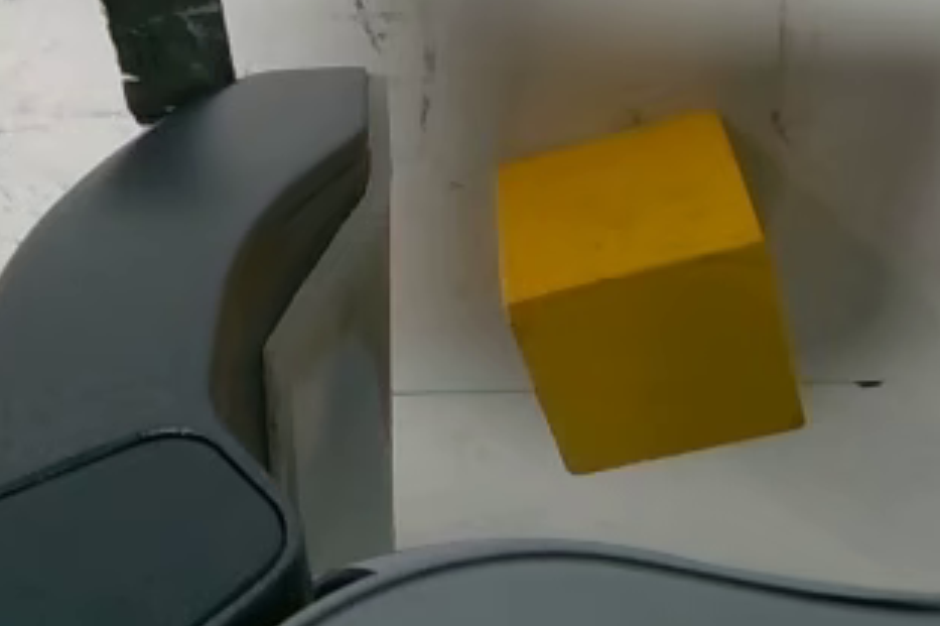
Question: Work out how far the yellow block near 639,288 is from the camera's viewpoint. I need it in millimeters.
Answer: ~171 millimeters.

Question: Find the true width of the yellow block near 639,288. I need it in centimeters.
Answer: ~3.8 centimeters.

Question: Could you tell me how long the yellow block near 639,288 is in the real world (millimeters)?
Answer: ~53 millimeters.

